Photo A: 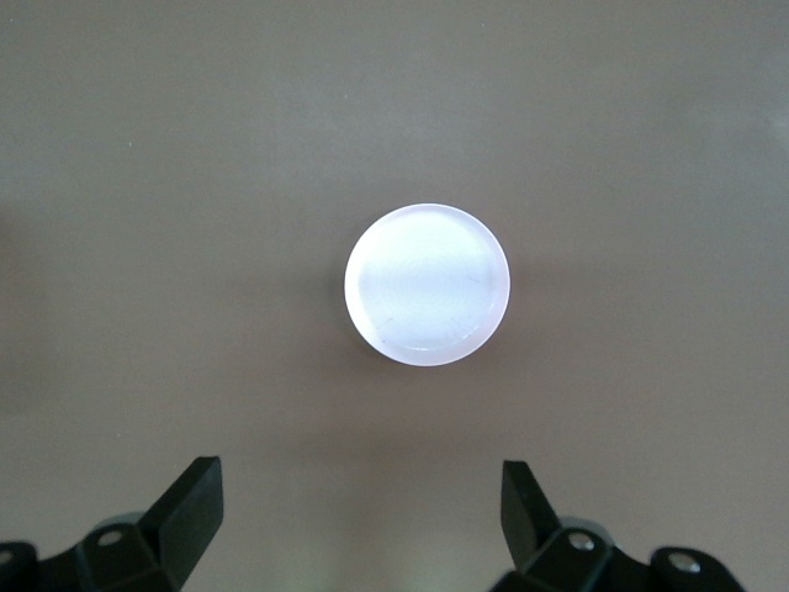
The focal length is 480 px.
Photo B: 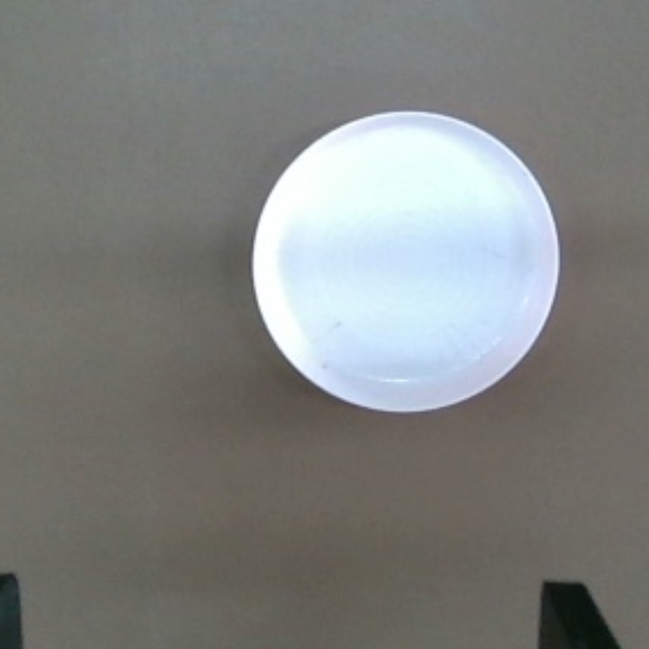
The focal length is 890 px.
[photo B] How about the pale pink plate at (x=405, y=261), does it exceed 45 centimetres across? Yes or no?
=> no
